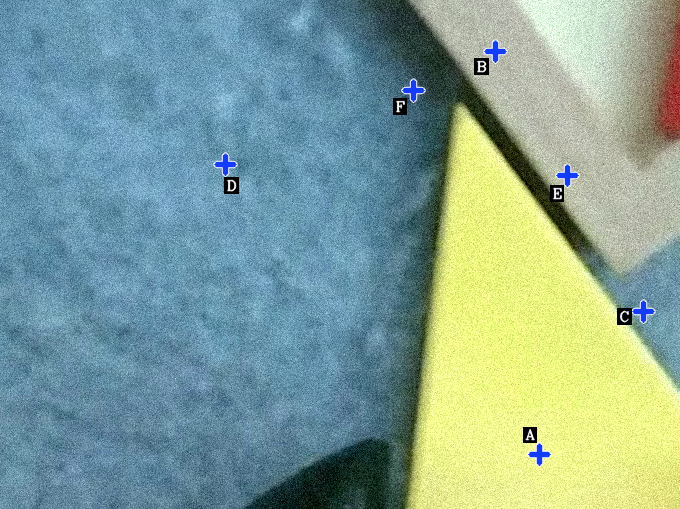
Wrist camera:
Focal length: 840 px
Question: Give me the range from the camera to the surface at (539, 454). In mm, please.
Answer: 110

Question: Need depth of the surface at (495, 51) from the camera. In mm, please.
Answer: 94

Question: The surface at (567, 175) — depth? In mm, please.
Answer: 97

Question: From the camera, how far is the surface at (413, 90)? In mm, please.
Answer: 105

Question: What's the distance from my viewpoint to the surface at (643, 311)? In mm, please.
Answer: 109

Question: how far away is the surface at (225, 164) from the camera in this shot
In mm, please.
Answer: 110

